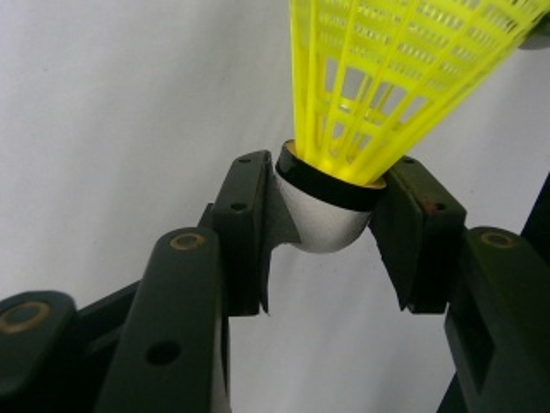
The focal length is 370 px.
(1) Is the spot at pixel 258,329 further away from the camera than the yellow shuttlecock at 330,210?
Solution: Yes
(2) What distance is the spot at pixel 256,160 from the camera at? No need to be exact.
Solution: Approximately 110 millimetres
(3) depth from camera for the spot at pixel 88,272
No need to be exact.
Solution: Approximately 154 millimetres
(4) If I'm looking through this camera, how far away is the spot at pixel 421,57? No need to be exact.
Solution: Approximately 64 millimetres
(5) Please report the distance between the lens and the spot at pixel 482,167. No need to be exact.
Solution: Approximately 147 millimetres
